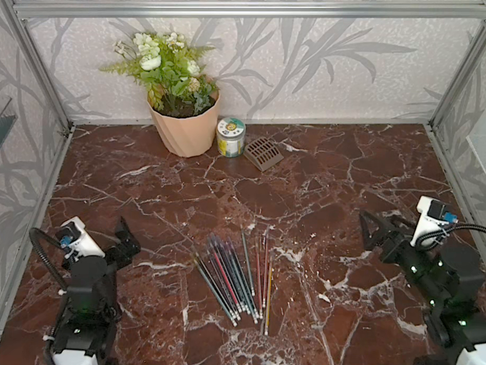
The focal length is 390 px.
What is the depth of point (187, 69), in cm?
96.7
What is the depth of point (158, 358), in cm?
80.4
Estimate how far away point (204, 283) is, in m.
0.902
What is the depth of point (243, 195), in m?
1.065
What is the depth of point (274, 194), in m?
1.064
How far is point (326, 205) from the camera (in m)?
1.044
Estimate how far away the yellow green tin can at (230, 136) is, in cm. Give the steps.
Endpoints: (230, 115), (230, 158)
Actual span ≈ 12.4 cm
Span in pixels = 158 − 115 = 43 px
Distance from the camera = focal length × actual span ÷ span in pixels = 390 × 12.4 ÷ 43 = 112.5 cm
